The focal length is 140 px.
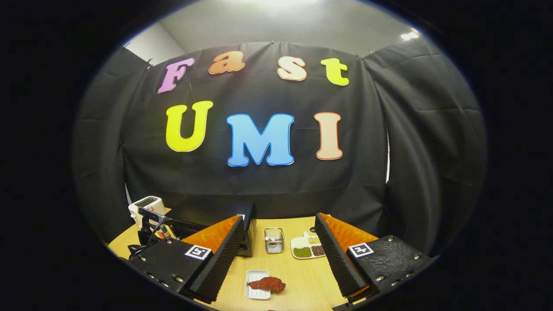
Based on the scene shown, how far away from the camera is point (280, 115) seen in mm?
693

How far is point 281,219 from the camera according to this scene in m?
0.682

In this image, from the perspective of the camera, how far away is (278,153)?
699 mm

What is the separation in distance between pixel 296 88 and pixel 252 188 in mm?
665

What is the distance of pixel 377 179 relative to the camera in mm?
678

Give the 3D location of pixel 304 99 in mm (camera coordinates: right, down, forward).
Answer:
(153, -347, 700)

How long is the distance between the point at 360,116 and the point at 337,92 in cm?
21.5

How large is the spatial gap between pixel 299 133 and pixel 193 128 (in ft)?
1.873

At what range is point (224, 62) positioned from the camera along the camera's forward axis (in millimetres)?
645

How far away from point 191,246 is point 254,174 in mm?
636

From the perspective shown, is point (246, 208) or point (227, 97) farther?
point (227, 97)

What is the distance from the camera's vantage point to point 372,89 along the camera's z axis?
0.660 meters

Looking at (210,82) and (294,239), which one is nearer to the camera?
(294,239)

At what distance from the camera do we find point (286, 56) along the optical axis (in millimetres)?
684

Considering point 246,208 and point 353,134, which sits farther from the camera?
point 353,134

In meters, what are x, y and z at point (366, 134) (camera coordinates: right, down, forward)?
(0.542, -0.145, 0.704)

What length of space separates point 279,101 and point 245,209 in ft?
2.003

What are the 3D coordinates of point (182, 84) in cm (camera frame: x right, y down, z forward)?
(-59.2, -51.8, 62.0)

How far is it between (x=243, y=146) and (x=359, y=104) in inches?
29.77

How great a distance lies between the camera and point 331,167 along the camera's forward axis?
72.3 centimetres

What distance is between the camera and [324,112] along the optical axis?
0.711 m
